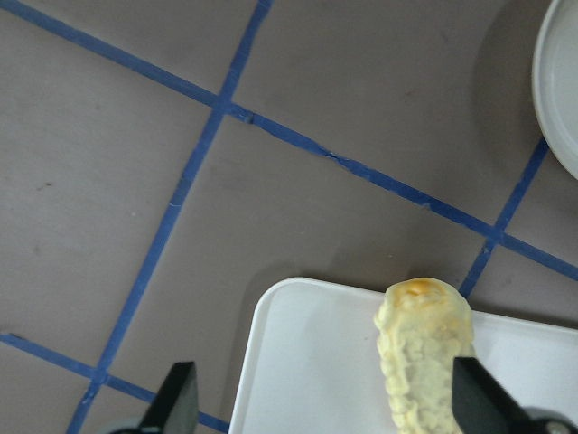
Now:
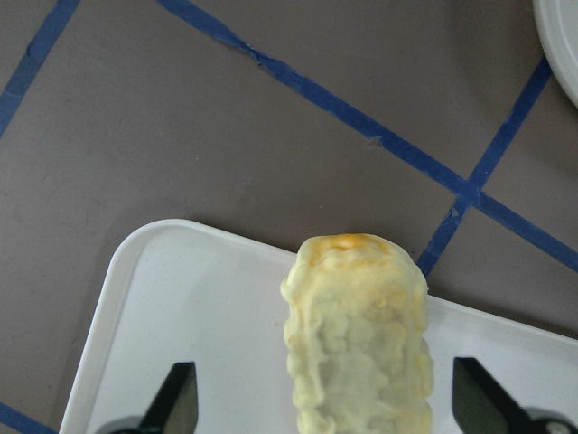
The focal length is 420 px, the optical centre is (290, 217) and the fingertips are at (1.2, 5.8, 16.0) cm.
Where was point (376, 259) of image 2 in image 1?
[437, 299]
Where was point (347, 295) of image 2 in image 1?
[420, 325]
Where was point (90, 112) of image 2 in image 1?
[228, 210]
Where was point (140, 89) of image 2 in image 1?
[260, 192]
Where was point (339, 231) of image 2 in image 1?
[404, 270]
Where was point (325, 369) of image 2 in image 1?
[409, 371]
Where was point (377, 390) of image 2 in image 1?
[443, 381]
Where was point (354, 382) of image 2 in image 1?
[428, 377]
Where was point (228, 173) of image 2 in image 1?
[325, 240]
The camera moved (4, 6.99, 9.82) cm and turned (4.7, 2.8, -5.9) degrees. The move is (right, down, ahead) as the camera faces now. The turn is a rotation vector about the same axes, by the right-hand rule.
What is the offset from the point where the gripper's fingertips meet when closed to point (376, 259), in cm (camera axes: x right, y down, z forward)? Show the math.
Same point in image 1: (437, 299)
Lens distortion: small
Without the rotation = (437, 299) rotated by (-4.7, -2.8, 5.9) degrees = (406, 348)
Disparity in y = 348 - 259 = 89 px
Pixels from centre = 348 - 217 = 131 px
Depth = (focal length * move down - pixels from centre * move ahead) / disparity = (420 * 6.99 - 131 * 9.82) / 89 = (2935.8 - 1286.42) / 89 = 1649.38 / 89 = 18.5 cm
Right of the camera = (x - centre x) * depth / focal length = (376 - 290) * 18.5 / 420 = 3.8 cm
Down from the camera = (y - centre y) * depth / focal length = (259 - 217) * 18.5 / 420 = 1.9 cm
Offset = (right, down, depth) - fingertips = (3.8, 1.9, 18.5) - (1.2, 5.8, 16.0) = (2.6, -3.9, 2.5) cm
Between the fingers? no
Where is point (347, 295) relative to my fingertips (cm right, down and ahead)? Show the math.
Same point in image 1: (420, 325)
Lens distortion: small
Without the rotation = (420, 325) rotated by (-4.7, -2.8, 5.9) degrees = (387, 373)
Disparity in y = 373 - 295 = 78 px
Pixels from centre = 373 - 217 = 156 px
Depth = (focal length * move down - pixels from centre * move ahead) / disparity = (420 * 6.99 - 156 * 9.82) / 78 = (2935.8 - 1531.92) / 78 = 1403.88 / 78 = 18.0 cm
Right of the camera = (x - centre x) * depth / focal length = (347 - 290) * 18.0 / 420 = 2.4 cm
Down from the camera = (y - centre y) * depth / focal length = (295 - 217) * 18.0 / 420 = 3.3 cm
Offset = (right, down, depth) - fingertips = (2.4, 3.3, 18.0) - (1.2, 5.8, 16.0) = (1.2, -2.5, 2.0) cm
Between the fingers? no
